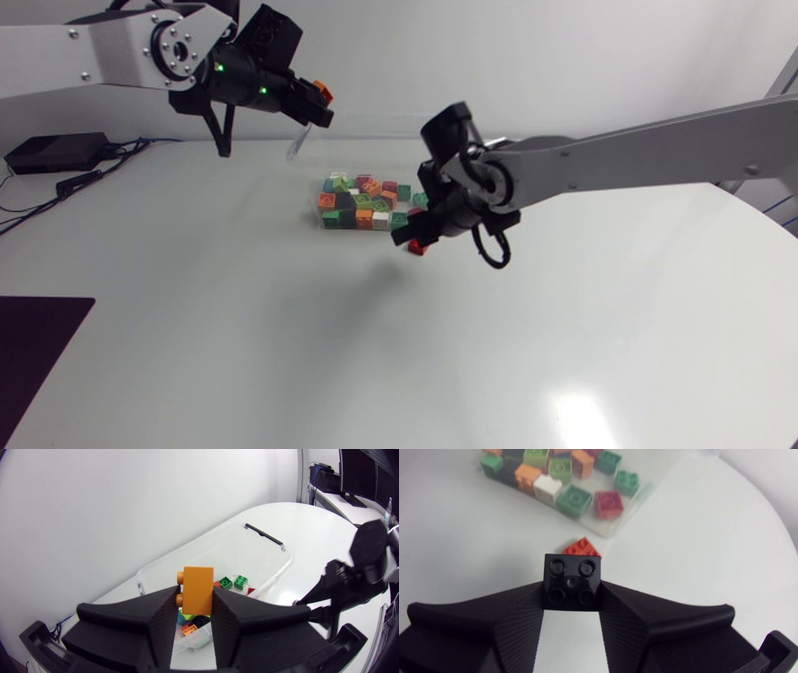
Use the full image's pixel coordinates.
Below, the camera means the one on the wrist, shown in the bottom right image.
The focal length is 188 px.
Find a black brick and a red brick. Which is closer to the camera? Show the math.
Black brick: at (574, 576), depth: about 9.4 cm
Red brick: at (581, 547), depth: about 20.2 cm
Compare the depths: 9.4 < 20.2
Answer: black brick
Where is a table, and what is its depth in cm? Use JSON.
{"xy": [441, 554], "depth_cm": 20.3}
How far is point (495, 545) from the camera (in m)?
0.216
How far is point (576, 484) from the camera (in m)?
0.173
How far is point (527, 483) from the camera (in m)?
0.222
